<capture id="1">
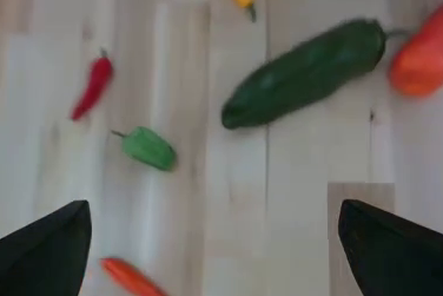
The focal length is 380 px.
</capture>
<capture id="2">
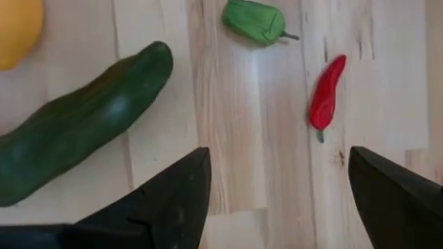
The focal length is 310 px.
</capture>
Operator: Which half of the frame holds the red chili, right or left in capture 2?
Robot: right
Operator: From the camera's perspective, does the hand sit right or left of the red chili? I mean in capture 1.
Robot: right
